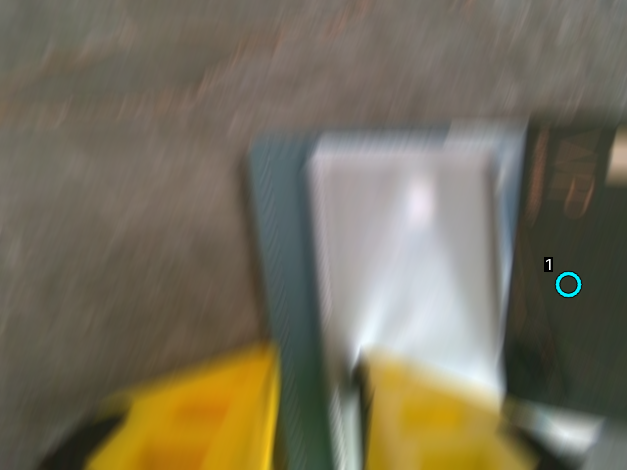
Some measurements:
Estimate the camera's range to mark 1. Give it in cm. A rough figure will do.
10 centimeters from the camera.
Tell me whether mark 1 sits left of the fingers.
No.
